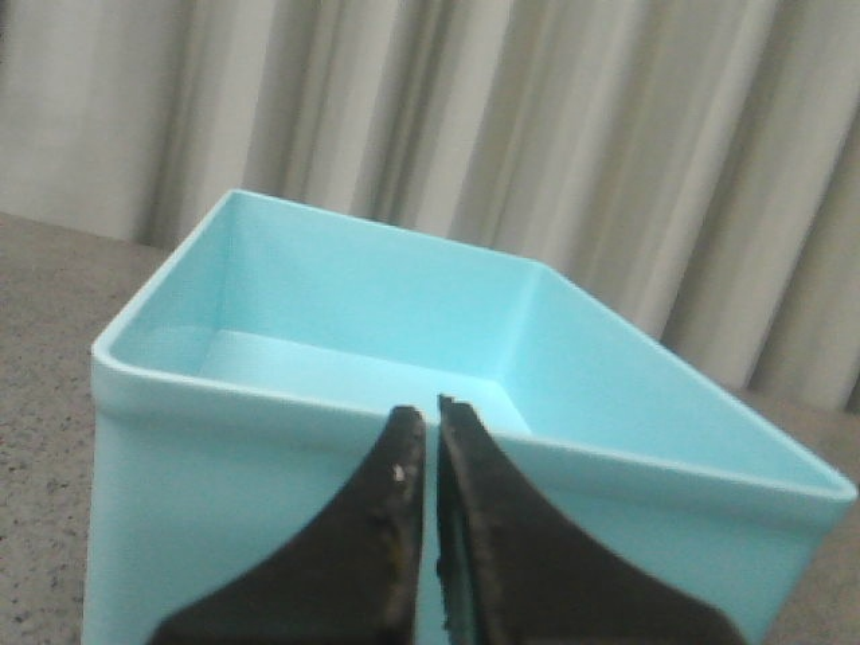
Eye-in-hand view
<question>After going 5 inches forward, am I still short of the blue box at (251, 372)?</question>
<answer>yep</answer>
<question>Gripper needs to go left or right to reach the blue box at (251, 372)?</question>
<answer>left</answer>
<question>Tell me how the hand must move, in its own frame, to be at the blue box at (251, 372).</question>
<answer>left by 4.2 inches, down by 4.6 inches, forward by 10.7 inches</answer>
